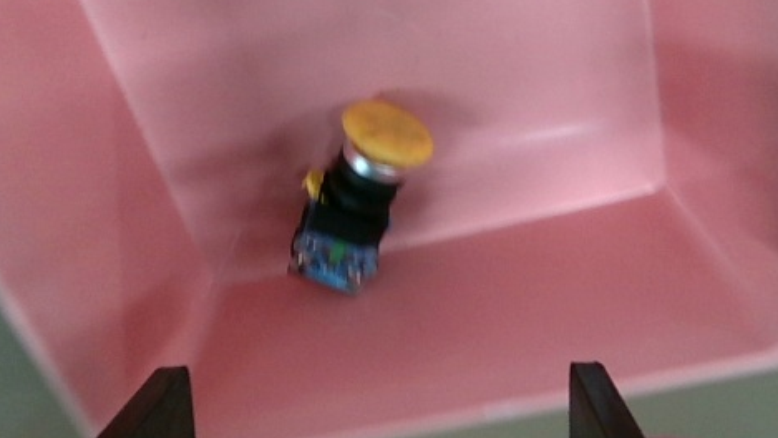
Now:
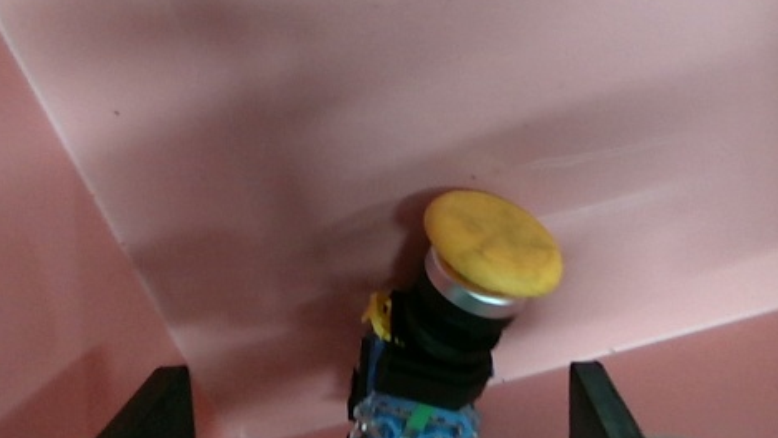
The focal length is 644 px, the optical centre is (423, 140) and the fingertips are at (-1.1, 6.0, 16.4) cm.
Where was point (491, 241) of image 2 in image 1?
[382, 129]
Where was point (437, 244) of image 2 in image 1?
[348, 132]
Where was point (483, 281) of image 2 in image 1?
[375, 155]
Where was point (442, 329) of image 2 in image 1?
[353, 192]
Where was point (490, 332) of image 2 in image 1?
[385, 194]
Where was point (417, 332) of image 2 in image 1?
[337, 195]
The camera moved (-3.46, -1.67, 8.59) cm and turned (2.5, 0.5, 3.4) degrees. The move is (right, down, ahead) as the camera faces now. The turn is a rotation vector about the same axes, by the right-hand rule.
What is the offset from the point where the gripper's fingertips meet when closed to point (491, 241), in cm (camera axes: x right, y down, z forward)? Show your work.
Match in image 1: (382, 129)
Lens distortion: small
With the camera's turn undone = (382, 129) rotated by (-2.5, -0.5, -3.4) degrees = (377, 160)
Shift in x = 377 - 491 = -114 px
Pixels from centre = 377 - 423 = -46 px
Depth = (focal length × move right - pixels from centre × move ahead) / shift = (644 × (-3.46) - (-46) × 8.59) / (-114) = (-2228.24 - (-395.14)) / (-114) = -1833.1 / (-114) = 16.1 cm
Right of the camera = (x - centre x) × depth / focal length = (491 - 423) × 16.1 / 644 = 1.7 cm
Down from the camera = (y - centre y) × depth / focal length = (241 - 140) × 16.1 / 644 = 2.5 cm
Offset = (right, down, depth) - fingertips = (1.7, 2.5, 16.1) - (-1.1, 6.0, 16.4) = (2.8, -3.5, -0.3) cm
Is that point where the fingertips would close? no
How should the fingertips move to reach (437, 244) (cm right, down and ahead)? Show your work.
Match in image 1: (348, 132)
Lens distortion: small
With the camera's turn undone = (348, 132) rotated by (-2.5, -0.5, -3.4) degrees = (343, 165)
Shift in x = 343 - 437 = -94 px
Pixels from centre = 343 - 423 = -80 px
Depth = (focal length × move right - pixels from centre × move ahead) / shift = (644 × (-3.46) - (-80) × 8.59) / (-94) = (-2228.24 - (-687.2)) / (-94) = -1541.04 / (-94) = 16.4 cm
Right of the camera = (x - centre x) × depth / focal length = (437 - 423) × 16.4 / 644 = 0.4 cm
Down from the camera = (y - centre y) × depth / focal length = (244 - 140) × 16.4 / 644 = 2.6 cm
Offset = (right, down, depth) - fingertips = (0.4, 2.6, 16.4) - (-1.1, 6.0, 16.4) = (1.5, -3.4, 0.0) cm
Is that point where the fingertips would close? no
